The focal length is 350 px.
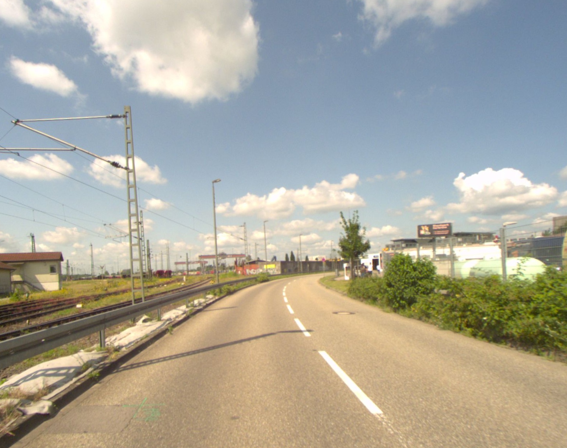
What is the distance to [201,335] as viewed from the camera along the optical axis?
8.84 m

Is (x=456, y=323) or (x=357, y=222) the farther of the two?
(x=357, y=222)

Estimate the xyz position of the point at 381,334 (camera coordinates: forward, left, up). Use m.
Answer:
(9.00, -2.40, -2.79)

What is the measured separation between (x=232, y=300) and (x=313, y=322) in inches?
369

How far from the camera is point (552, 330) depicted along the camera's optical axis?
244 inches

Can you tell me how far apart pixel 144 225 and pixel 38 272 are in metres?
27.9

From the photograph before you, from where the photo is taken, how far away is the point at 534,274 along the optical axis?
10.7 meters

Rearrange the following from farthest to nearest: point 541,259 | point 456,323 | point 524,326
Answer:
point 541,259 > point 456,323 > point 524,326

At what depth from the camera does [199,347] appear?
7.37m

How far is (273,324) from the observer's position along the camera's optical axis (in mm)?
10497

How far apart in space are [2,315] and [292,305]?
15194 mm

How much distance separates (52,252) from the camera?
5175 cm

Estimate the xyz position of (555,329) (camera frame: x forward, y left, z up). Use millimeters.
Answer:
(6274, -4426, -1777)

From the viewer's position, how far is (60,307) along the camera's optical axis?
21319 millimetres

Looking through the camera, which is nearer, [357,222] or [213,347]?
[213,347]

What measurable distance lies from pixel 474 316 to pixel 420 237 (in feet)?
100

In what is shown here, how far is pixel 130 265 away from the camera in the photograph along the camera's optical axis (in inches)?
437

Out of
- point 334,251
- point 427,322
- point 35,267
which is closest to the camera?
point 427,322

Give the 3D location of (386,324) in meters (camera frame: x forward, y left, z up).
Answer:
(10.62, -2.98, -2.99)

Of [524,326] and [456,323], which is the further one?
[456,323]

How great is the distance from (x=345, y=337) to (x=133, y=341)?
5.08m

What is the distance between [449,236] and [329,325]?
29.3m

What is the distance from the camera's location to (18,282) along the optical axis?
48.2 meters
